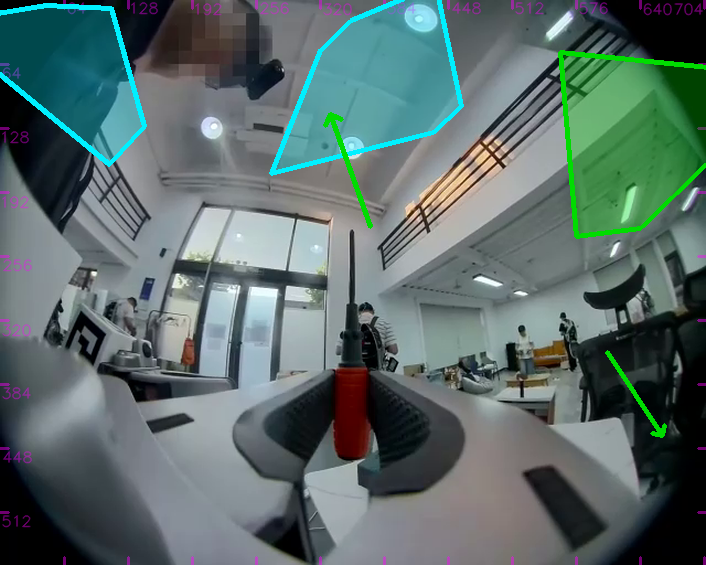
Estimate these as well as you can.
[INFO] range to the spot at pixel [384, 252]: 4.17 meters
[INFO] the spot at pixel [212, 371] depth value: 2.35 meters
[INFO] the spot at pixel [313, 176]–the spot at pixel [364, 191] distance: 1.64 meters
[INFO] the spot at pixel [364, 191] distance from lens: 4.87 meters
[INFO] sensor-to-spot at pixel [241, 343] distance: 2.76 meters
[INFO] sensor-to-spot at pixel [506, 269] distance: 3.00 meters
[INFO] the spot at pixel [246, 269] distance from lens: 3.20 meters
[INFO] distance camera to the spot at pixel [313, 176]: 4.37 meters
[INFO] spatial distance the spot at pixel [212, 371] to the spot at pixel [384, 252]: 4.62 meters
